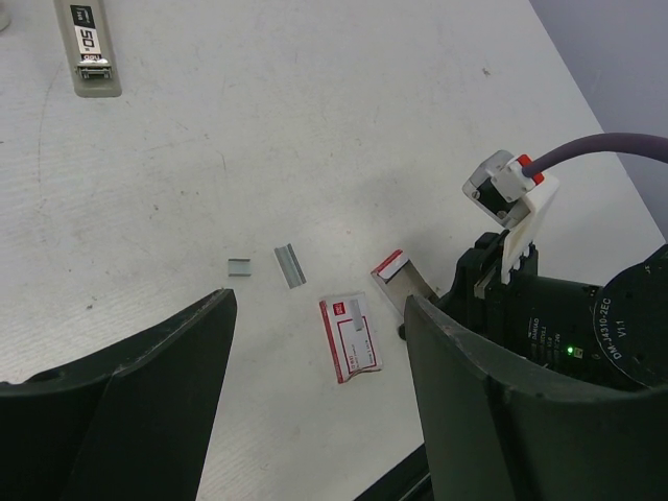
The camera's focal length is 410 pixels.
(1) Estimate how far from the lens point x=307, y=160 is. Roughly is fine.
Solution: 38 cm
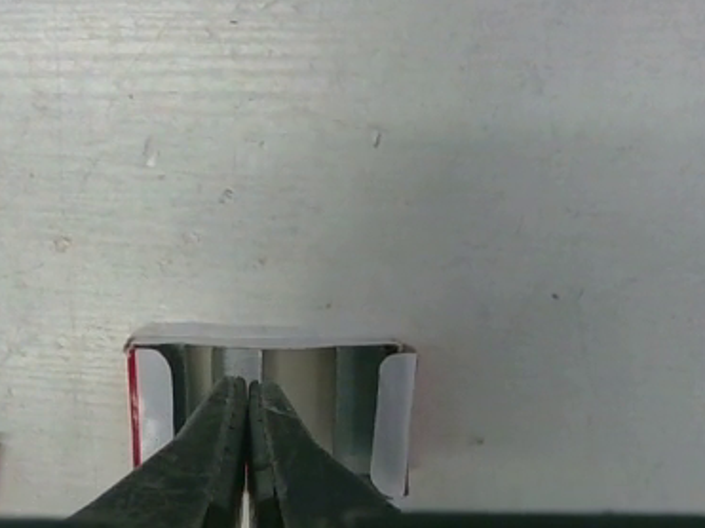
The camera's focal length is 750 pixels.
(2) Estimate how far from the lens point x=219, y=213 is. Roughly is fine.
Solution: 18 cm
